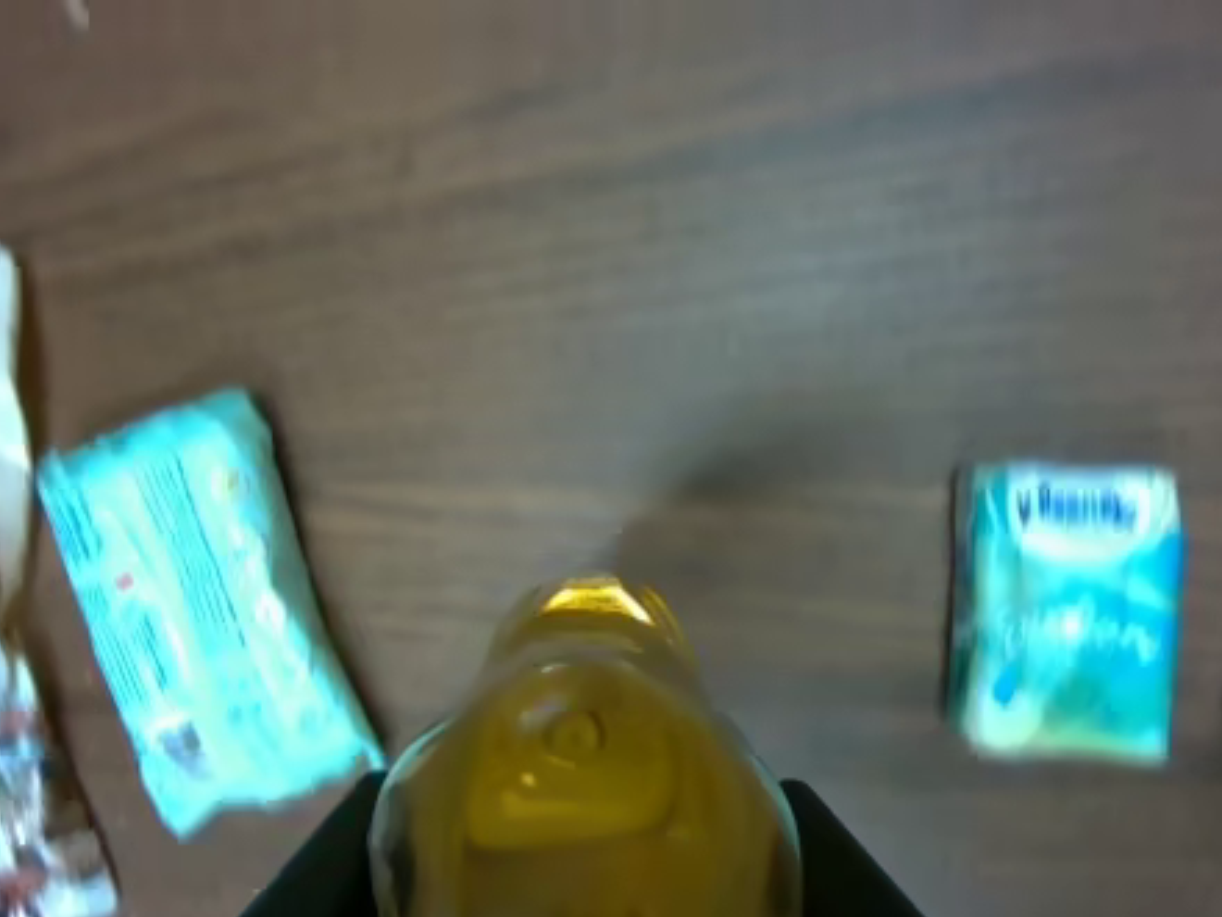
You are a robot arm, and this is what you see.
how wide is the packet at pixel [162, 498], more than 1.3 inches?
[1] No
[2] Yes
2
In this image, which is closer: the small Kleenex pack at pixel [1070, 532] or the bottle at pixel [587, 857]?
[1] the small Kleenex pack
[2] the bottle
2
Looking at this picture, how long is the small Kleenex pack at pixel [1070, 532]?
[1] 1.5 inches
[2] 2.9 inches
2
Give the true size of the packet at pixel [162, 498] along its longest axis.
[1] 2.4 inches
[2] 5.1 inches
2
